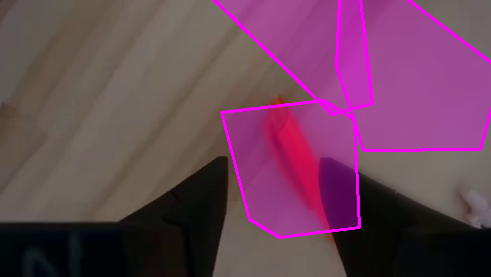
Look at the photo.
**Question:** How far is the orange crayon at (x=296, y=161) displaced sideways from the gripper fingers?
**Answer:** 0.9 cm right

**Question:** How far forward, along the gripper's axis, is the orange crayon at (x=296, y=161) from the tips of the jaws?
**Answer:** 1.5 cm

